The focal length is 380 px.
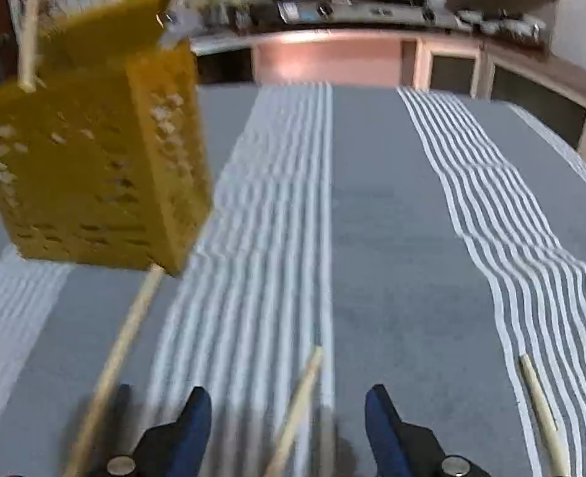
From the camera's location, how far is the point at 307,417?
151 mm

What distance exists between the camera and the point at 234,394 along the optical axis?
0.160 m

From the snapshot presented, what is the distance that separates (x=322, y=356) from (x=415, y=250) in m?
0.098

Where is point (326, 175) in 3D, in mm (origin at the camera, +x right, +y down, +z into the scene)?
(27, -52, 307)

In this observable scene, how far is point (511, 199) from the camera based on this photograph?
27.7cm

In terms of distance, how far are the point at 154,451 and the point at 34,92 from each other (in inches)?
7.37

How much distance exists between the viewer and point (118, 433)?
0.143m

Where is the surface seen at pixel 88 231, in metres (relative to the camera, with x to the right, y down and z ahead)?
(-0.128, -0.008, 0.215)

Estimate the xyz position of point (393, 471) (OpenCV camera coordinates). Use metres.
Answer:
(0.025, 0.056, 0.079)

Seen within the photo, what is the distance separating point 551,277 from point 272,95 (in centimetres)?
38.7

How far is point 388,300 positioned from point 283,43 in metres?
1.032

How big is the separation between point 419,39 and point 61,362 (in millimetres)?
1360

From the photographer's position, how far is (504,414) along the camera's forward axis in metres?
0.143

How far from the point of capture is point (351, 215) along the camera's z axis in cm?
26.3

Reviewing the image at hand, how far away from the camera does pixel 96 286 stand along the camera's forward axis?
8.64 inches

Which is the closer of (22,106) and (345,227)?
(22,106)

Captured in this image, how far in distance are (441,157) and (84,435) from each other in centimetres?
34.8

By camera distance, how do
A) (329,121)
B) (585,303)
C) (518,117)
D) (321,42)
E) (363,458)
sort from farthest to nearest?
(321,42) → (518,117) → (329,121) → (585,303) → (363,458)

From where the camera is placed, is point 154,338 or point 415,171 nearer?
point 154,338

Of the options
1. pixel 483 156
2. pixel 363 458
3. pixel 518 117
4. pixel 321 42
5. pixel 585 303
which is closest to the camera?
pixel 363 458

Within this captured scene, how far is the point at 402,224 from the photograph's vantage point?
0.254 m

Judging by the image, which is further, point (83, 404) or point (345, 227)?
point (345, 227)

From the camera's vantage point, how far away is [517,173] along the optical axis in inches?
12.22
